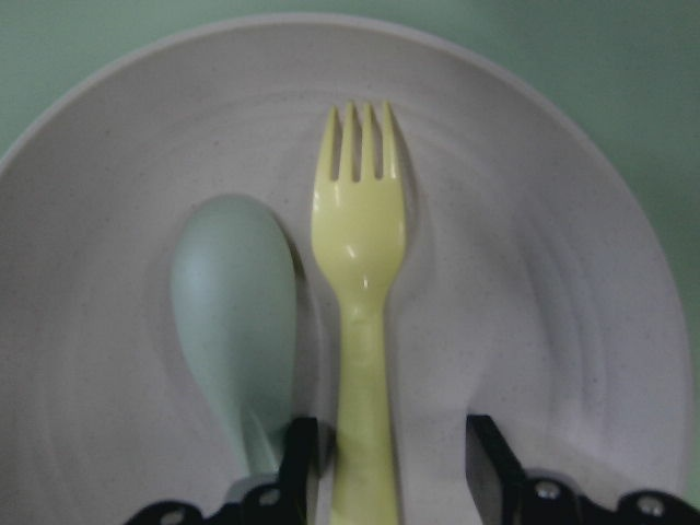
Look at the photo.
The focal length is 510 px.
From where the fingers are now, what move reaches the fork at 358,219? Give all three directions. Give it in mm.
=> 10 millimeters to the left, 72 millimeters up and 14 millimeters back from the fingertips.
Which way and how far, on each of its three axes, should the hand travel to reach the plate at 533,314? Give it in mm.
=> Move the gripper 43 millimeters to the right, 43 millimeters up and 1 millimeter back.
